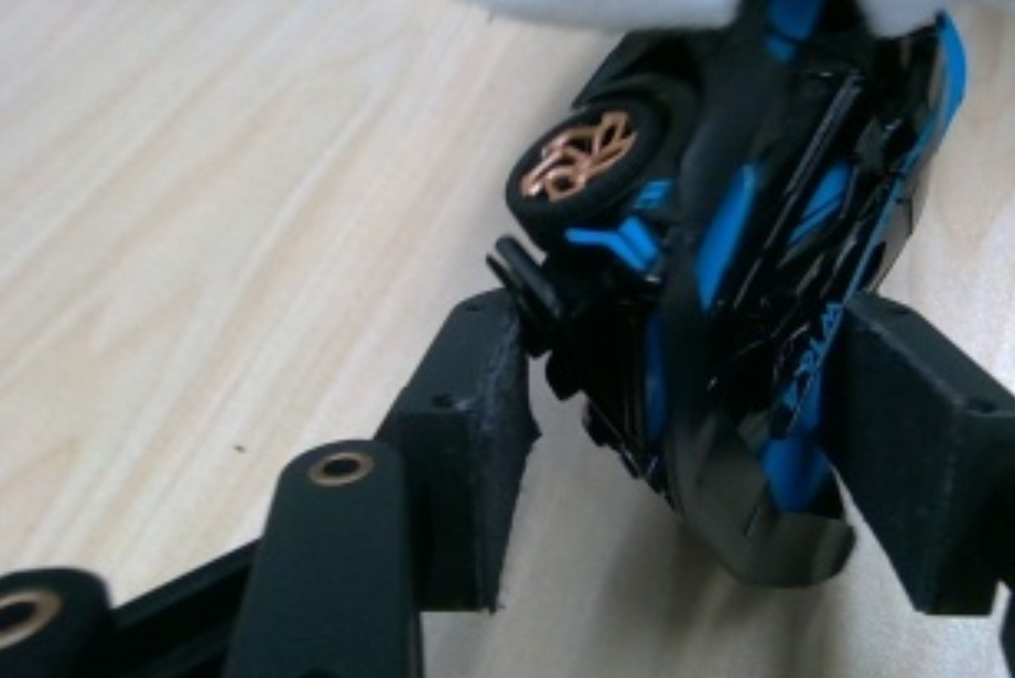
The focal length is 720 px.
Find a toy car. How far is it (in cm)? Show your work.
Position in the image: (719, 190)
Edge pixels: (516, 216), (847, 297)
Span in pixels = √((847 − 516)² + (297 − 216)²) = 341 px
Real span ≈ 4.2 cm
Depth = focal length × real span ÷ span in pixels = 720 × 4.2 ÷ 341 = 8.9 cm
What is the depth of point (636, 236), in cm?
7.8
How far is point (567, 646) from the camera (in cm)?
11.7
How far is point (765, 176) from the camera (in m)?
0.08
